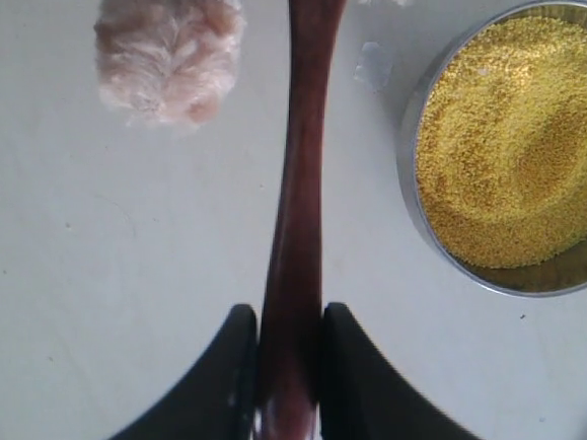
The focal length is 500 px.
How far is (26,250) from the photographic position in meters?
0.273

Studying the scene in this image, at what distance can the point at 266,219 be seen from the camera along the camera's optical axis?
288 mm

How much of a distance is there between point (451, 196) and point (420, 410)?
187 millimetres

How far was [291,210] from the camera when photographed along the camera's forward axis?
0.355 ft

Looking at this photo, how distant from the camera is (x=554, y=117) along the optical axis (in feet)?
0.850

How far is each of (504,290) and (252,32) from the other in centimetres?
18.4

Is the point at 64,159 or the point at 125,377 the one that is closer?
the point at 64,159

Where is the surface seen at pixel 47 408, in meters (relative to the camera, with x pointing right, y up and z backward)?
(-0.142, -0.108, -0.292)

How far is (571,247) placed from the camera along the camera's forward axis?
27.4 centimetres

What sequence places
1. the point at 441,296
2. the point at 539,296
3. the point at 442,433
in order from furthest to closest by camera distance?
the point at 441,296
the point at 539,296
the point at 442,433

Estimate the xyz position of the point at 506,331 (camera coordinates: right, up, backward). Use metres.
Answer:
(0.136, -0.071, -0.324)

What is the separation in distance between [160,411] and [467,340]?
0.928 feet

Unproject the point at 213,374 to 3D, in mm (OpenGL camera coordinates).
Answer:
(-13, -26, -85)

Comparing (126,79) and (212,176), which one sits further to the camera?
(212,176)

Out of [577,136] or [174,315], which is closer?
[577,136]

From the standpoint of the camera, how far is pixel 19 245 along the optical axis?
272mm

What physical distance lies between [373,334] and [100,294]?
16.3cm

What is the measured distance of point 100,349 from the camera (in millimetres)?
290

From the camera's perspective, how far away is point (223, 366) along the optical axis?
0.088 meters

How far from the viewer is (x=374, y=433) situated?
0.226 feet

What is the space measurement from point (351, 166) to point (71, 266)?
0.546ft

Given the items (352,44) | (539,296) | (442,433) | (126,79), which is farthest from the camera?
(352,44)

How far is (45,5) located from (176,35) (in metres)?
0.129
